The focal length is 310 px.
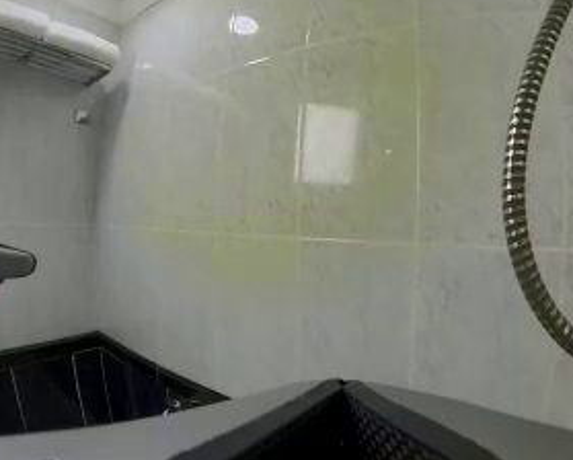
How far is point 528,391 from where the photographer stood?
0.366m

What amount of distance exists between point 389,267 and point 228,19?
0.745 metres

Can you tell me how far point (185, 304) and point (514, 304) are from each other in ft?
2.428

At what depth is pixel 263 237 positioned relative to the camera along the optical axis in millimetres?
654

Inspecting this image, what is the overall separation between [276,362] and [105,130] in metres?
1.028

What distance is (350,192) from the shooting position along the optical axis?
21.41 inches

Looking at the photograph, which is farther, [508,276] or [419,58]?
[419,58]

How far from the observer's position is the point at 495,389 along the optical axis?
396 millimetres

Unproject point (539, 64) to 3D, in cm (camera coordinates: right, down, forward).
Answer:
(16.3, -11.2, 14.8)

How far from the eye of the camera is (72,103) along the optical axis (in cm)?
101.5

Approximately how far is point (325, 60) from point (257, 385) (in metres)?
0.712

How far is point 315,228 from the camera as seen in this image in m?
0.584

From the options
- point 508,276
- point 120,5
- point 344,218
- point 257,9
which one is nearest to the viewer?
point 508,276

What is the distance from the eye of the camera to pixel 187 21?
0.840m

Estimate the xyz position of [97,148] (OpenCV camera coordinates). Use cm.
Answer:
(-72.8, -30.1, 111.5)

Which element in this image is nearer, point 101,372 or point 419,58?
point 419,58

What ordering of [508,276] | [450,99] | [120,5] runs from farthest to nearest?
[120,5] → [450,99] → [508,276]

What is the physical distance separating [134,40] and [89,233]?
0.728 m

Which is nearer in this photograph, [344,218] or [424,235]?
[424,235]

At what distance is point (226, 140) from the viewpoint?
0.719 meters

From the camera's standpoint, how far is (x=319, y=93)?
581 mm

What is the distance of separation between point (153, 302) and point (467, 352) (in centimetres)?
82.6

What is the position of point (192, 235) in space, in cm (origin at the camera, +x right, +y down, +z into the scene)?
(-23.8, 1.3, 78.6)
